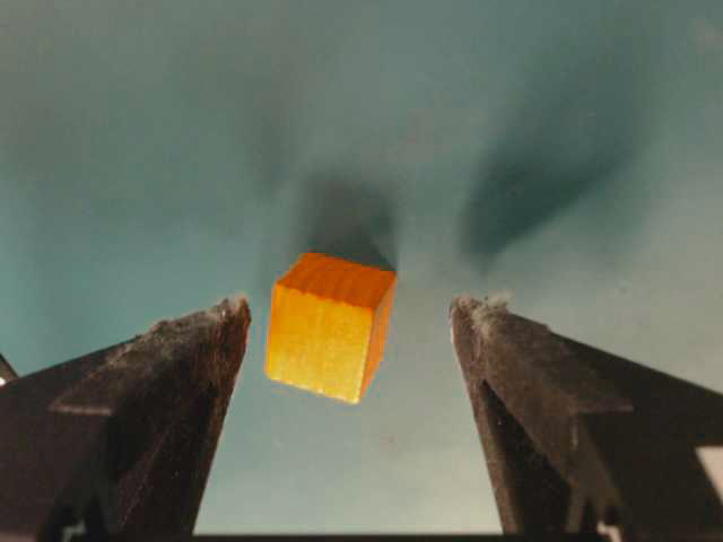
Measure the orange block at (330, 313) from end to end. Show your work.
True size: about 3.4 cm
Opposite edges: (311, 390), (344, 260)
Size in pixels = sqrt((344 - 311)^2 + (390 - 260)^2) = 134 px
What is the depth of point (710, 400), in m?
0.090
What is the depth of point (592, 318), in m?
0.173
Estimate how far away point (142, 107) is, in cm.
18.0
